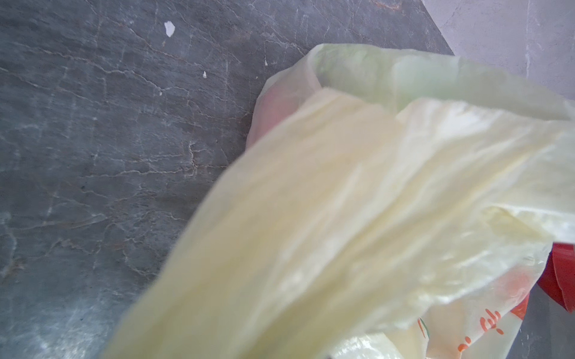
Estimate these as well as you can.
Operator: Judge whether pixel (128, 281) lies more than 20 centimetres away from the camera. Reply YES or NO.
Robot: NO.
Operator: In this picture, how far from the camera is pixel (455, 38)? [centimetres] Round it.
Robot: 38 centimetres.
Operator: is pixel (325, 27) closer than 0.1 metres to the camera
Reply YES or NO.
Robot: NO.
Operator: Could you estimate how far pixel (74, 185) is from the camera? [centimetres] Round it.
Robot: 11 centimetres.
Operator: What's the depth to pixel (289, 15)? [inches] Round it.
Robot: 8 inches.
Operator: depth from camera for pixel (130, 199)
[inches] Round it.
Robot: 5 inches.
